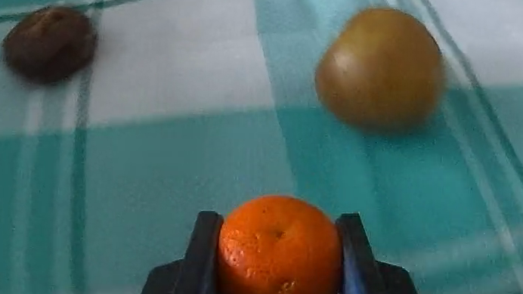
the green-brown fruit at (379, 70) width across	45 mm.
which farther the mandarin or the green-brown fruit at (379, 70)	The green-brown fruit.
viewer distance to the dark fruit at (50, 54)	179 mm.
